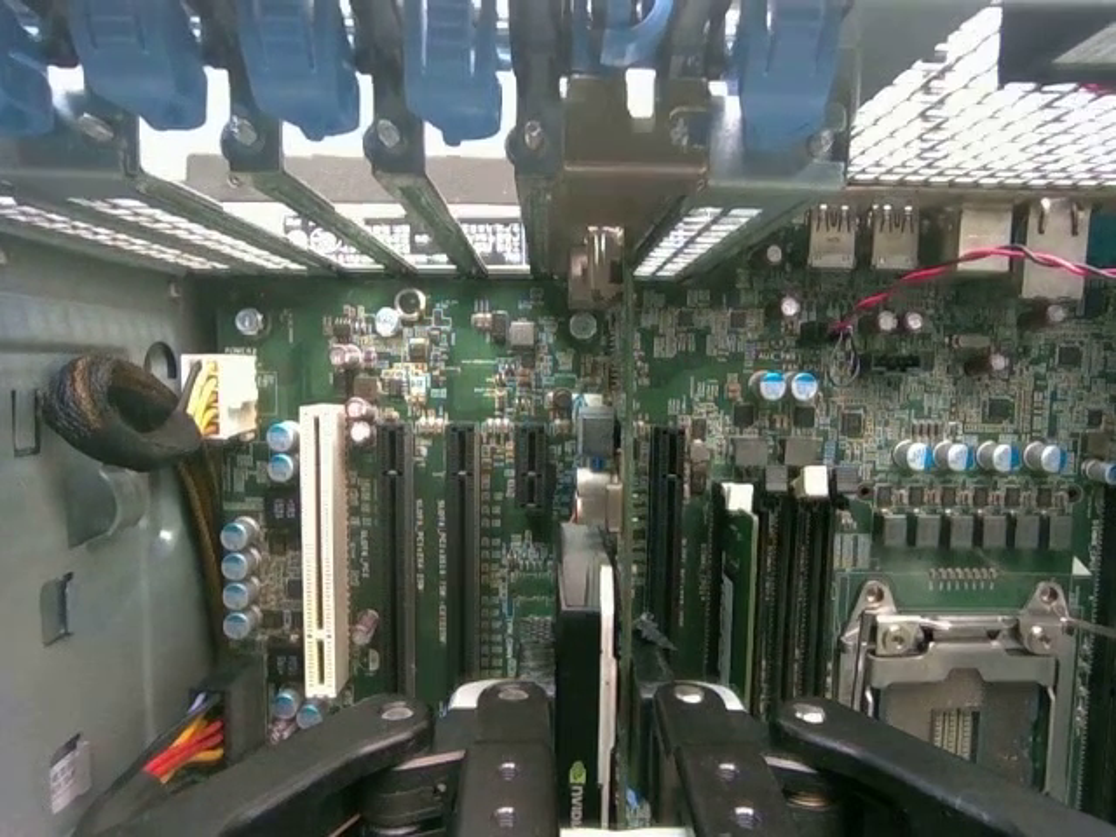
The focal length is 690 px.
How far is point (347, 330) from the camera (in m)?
0.205
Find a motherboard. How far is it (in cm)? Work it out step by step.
Position in the image: (862, 504)
Endpoints: (260, 434), (1100, 532)
Apparent size = √((1100 - 260)² + (532 - 434)²) = 846 px
Real size ≈ 26.1 cm
Distance = focal length · real size / apparent size = 690 · 26.1 / 846 = 21.3 cm
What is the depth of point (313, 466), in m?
0.197
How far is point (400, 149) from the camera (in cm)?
9.6
